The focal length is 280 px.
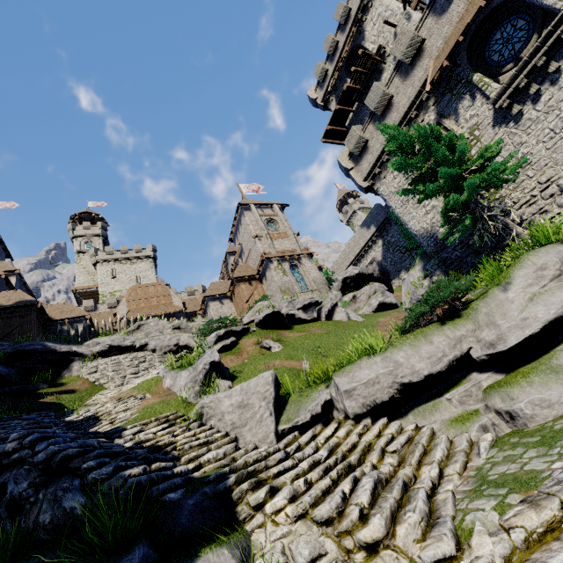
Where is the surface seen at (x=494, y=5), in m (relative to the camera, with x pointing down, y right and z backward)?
(-13.29, 10.28, -13.57)

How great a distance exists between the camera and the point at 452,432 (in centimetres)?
605

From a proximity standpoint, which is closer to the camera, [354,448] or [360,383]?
[354,448]

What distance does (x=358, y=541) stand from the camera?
3283mm

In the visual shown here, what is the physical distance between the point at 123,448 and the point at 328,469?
453 centimetres

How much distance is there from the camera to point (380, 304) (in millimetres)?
23891

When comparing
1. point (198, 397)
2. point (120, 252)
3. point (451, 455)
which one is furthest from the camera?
point (120, 252)

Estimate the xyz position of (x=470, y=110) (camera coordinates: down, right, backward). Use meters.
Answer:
(-9.19, 10.14, -15.12)

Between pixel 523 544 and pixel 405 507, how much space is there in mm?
1269

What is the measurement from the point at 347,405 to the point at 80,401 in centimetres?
1505

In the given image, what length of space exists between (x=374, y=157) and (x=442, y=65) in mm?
6293

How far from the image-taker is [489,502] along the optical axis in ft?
11.3

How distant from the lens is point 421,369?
6.53 m

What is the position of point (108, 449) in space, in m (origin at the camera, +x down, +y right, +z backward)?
(3.40, -3.50, -5.70)

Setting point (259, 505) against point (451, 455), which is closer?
point (259, 505)

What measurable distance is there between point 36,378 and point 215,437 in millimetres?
14558

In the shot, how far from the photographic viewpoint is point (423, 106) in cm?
1727

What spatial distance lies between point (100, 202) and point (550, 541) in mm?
84077

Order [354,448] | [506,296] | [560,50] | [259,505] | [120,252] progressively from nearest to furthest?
[259,505]
[354,448]
[506,296]
[560,50]
[120,252]

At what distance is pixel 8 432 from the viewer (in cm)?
795

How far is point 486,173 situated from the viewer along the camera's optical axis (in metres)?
10.9

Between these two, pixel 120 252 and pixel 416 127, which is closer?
pixel 416 127

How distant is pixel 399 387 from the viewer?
6.67 metres
